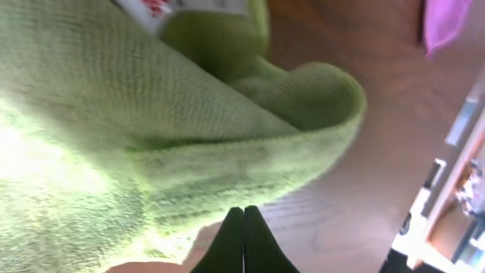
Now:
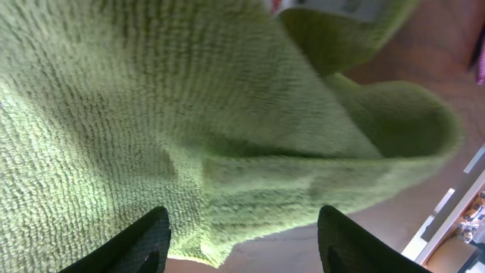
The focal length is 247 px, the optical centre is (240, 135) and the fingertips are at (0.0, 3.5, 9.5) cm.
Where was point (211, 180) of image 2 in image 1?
[141, 177]
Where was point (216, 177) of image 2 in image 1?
[142, 172]
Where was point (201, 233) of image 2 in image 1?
[148, 229]
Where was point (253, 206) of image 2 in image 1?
[190, 197]
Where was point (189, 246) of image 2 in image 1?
[151, 247]
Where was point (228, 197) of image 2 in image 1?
[164, 191]
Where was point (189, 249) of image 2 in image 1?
[153, 251]
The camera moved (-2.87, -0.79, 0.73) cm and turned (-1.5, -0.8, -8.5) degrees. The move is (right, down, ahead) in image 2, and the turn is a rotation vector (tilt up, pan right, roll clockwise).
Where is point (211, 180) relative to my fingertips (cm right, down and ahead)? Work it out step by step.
Same point in image 1: (141, 177)
Lens distortion: small
Corrected for the turn = (141, 177) rotated by (1.5, 0.8, 8.5) degrees = (141, 156)
Disparity in x = 141 - 211 = -70 px
Pixels from centre = 141 - 240 = -99 px
Depth = (focal length * move right - pixels from centre * move ahead) / disparity = (247 * (-2.87) - (-99) * 0.73) / (-70) = (-708.89 - (-72.27)) / (-70) = -636.62 / (-70) = 9.1 cm
Right of the camera = (x - centre x) * depth / focal length = (211 - 240) * 9.1 / 247 = -1.1 cm
Down from the camera = (y - centre y) * depth / focal length = (180 - 135) * 9.1 / 247 = 1.7 cm
From the fingertips = (right, down, depth) - fingertips = (-1.1, 1.7, 9.1) - (0.0, 3.5, 9.5) = (-1.1, -1.8, -0.4) cm
Between the fingers? maybe
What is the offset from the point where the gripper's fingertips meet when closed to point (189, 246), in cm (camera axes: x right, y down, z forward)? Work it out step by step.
Same point in image 1: (151, 247)
Lens distortion: small
Corrected for the turn = (151, 247) rotated by (1.5, 0.8, 8.5) degrees = (141, 225)
Disparity in x = 141 - 189 = -48 px
Pixels from centre = 141 - 240 = -99 px
Depth = (focal length * move right - pixels from centre * move ahead) / disparity = (247 * (-2.87) - (-99) * 0.73) / (-48) = (-708.89 - (-72.27)) / (-48) = -636.62 / (-48) = 13.3 cm
Right of the camera = (x - centre x) * depth / focal length = (189 - 240) * 13.3 / 247 = -2.7 cm
Down from the camera = (y - centre y) * depth / focal length = (246 - 135) * 13.3 / 247 = 6.0 cm
From the fingertips = (right, down, depth) - fingertips = (-2.7, 6.0, 13.3) - (0.0, 3.5, 9.5) = (-2.7, 2.5, 3.8) cm
Between the fingers? no
